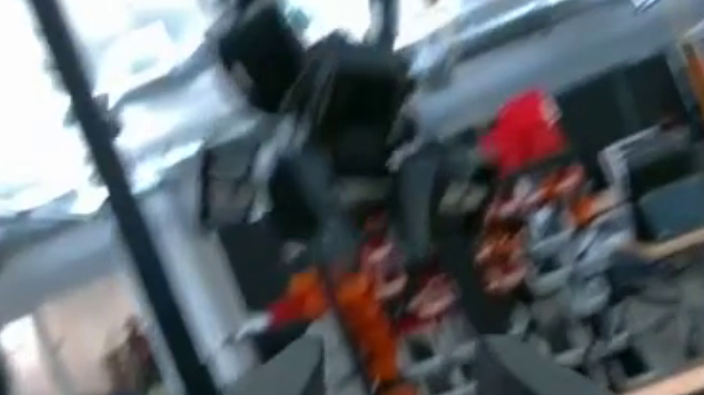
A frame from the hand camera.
Tell me how far into the scene the spot at pixel (56, 52) sits, measured from the camera. In cm, please. Reply in plain English.

The camera sees the spot at pixel (56, 52) at a depth of 75cm.

What's the range from the camera to the spot at pixel (546, 172) (cm)? Reply in plain English.

The spot at pixel (546, 172) lies at roughly 239cm from the camera.

I want to know how far the spot at pixel (670, 191) is from the spot at pixel (647, 256). In cm, please. Reply in plain English.

A string stretched from the spot at pixel (670, 191) to the spot at pixel (647, 256) would measure 26cm.

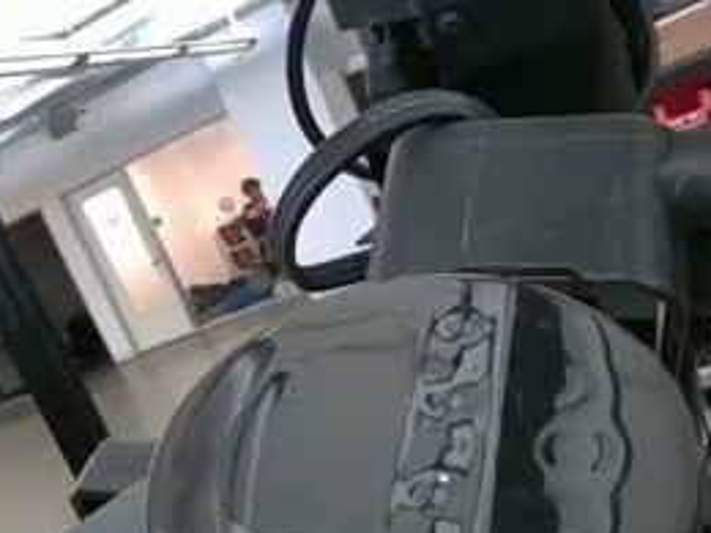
Tell me how far into the scene the spot at pixel (542, 255) sits, measured from the camera. In cm, please. Reply in plain English.

The camera sees the spot at pixel (542, 255) at a depth of 14cm.

What's the range from the camera to the spot at pixel (239, 397) (cm)? Reply in plain English.

The spot at pixel (239, 397) lies at roughly 8cm from the camera.

I want to know how far the spot at pixel (359, 457) is from the spot at pixel (542, 255). In cm, please. Reply in plain English.

A string stretched from the spot at pixel (359, 457) to the spot at pixel (542, 255) would measure 7cm.

